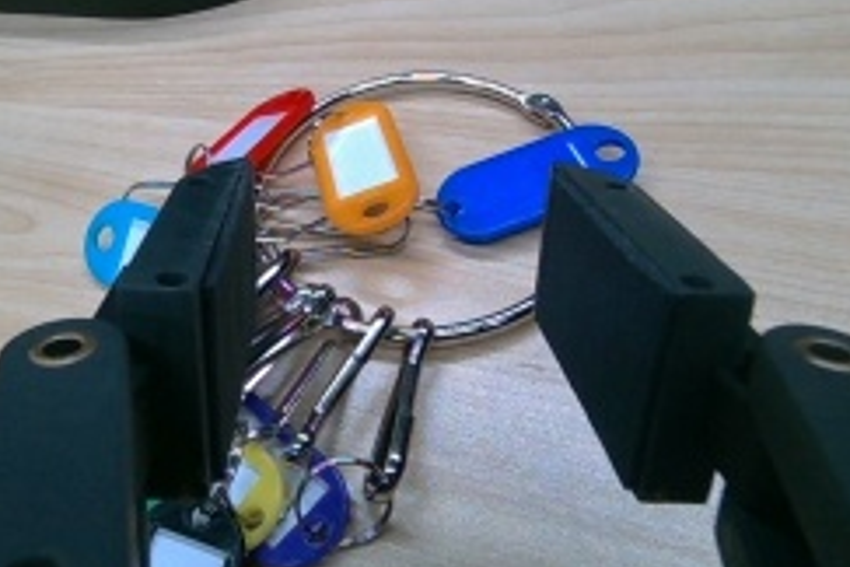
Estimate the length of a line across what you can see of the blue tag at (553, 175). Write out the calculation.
Actual size ≈ 4.8 cm
Endpoints: (443, 217), (633, 146)
Size in the image = √((633 - 443)² + (217 - 146)²) = 203 px
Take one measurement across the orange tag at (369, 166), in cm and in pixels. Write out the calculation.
Actual size ≈ 2.1 cm
Endpoints: (321, 182), (407, 154)
Size in the image = √((407 - 321)² + (182 - 154)²) = 90 px
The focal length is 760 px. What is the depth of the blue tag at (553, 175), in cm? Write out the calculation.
Depth = focal length × actual size / size in the image = 760 × 4.8 / 203 = 18.0 cm
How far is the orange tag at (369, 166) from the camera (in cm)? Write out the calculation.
Depth = focal length × actual size / size in the image = 760 × 2.1 / 90 = 17.7 cm
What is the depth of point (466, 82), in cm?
21.1
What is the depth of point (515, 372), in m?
0.153
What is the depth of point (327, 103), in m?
0.214
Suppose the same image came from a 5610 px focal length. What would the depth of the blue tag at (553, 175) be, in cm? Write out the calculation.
Depth = focal length × actual size / size in the image = 5610 × 4.8 / 203 = 132.7 cm
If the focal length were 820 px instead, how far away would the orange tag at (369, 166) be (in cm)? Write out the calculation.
Depth = focal length × actual size / size in the image = 820 × 2.1 / 90 = 19.1 cm
